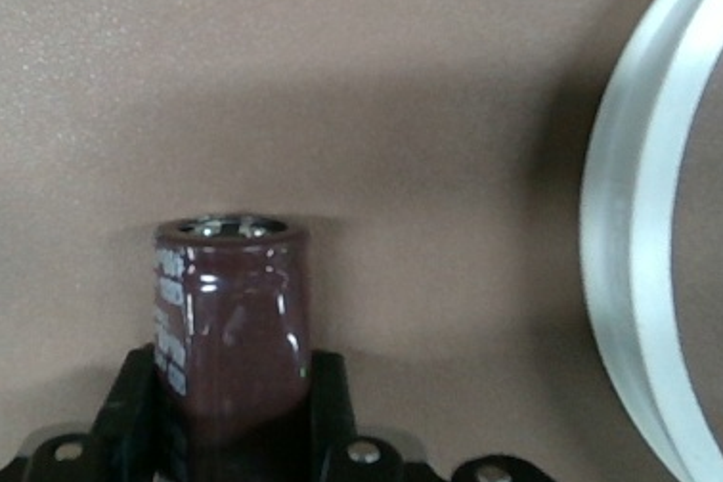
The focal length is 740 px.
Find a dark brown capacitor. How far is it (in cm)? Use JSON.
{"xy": [232, 343], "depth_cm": 13.5}
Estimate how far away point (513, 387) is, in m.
0.16
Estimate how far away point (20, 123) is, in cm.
15.7
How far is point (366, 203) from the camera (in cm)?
15.7
